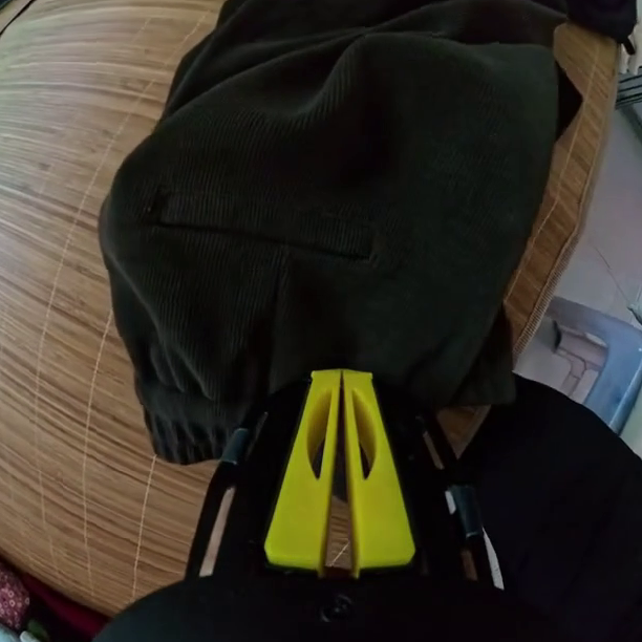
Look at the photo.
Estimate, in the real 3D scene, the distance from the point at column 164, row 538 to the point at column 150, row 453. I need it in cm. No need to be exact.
around 12 centimeters
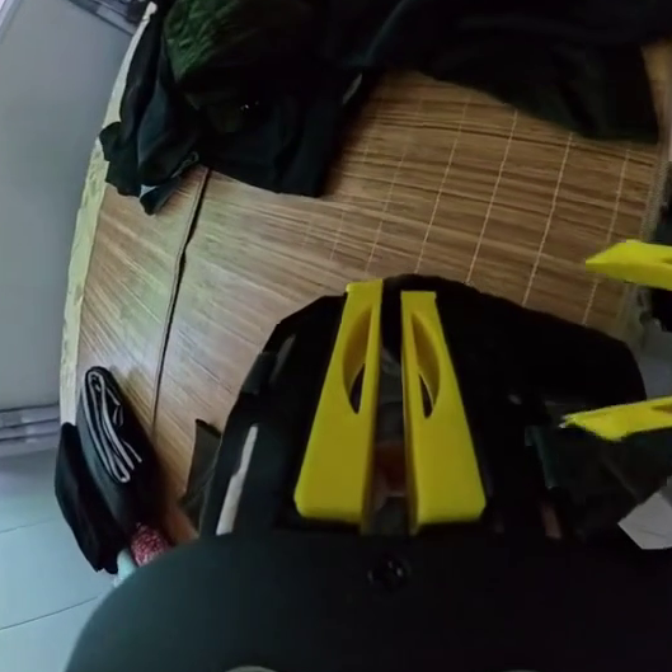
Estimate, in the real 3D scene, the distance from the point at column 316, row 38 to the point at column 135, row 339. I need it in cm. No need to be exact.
around 86 centimeters
